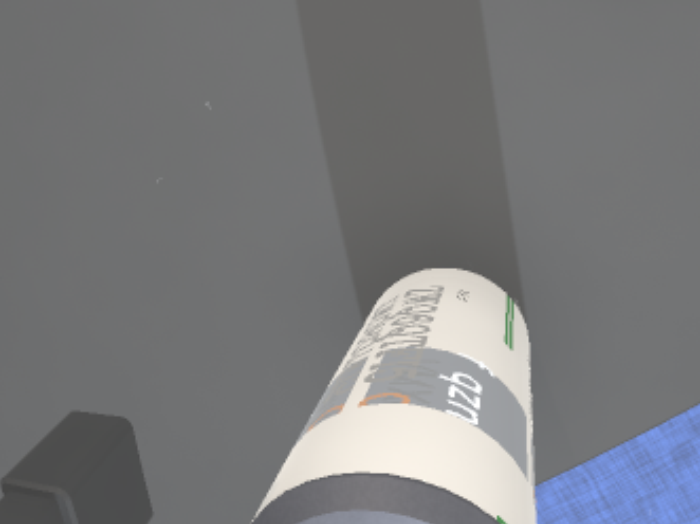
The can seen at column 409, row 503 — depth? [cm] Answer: about 11.4 centimetres
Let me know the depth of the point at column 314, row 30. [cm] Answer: about 23.0 centimetres
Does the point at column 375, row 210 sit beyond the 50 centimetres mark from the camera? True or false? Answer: false
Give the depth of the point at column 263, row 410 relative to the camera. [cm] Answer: about 26.7 centimetres
